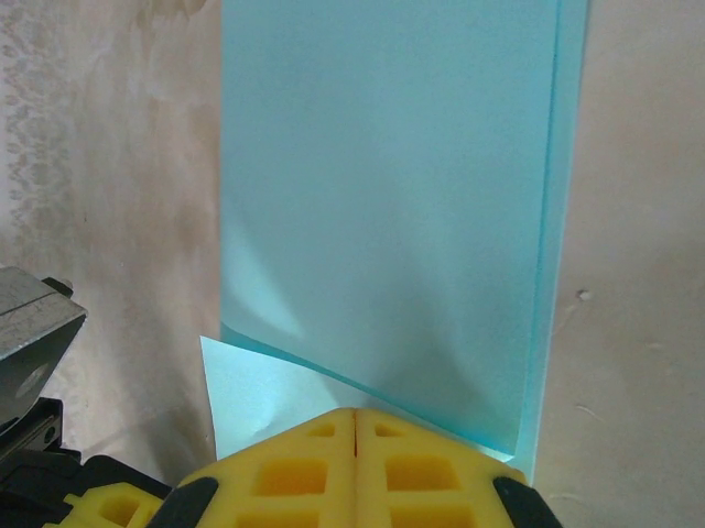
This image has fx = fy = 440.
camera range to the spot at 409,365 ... 8.8 cm.
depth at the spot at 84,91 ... 22.1 cm.
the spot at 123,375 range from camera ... 20.4 cm.
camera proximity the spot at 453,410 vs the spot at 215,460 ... The spot at 453,410.
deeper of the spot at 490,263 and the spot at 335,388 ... The spot at 335,388.
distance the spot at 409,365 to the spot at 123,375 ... 17.0 cm.
